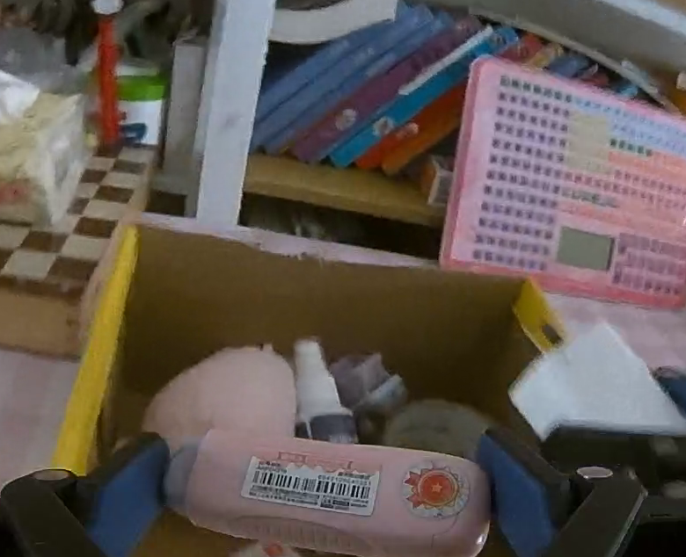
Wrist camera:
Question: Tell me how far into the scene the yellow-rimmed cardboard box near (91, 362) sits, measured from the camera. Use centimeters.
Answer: Relative to the camera, the yellow-rimmed cardboard box near (91, 362) sits at a depth of 24.1 centimetres.

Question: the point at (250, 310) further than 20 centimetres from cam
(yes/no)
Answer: Yes

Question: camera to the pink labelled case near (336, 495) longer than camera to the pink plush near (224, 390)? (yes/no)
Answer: No

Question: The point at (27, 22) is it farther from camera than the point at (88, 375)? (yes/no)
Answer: Yes

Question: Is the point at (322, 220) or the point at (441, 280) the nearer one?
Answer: Depth-wise, of the point at (322, 220) and the point at (441, 280), the nearer is the point at (441, 280).

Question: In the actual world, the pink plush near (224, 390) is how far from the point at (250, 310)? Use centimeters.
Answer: The direct distance between the pink plush near (224, 390) and the point at (250, 310) works out to 6.7 centimetres.

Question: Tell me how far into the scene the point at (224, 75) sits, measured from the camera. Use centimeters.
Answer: The picture puts the point at (224, 75) at a depth of 55.0 centimetres.

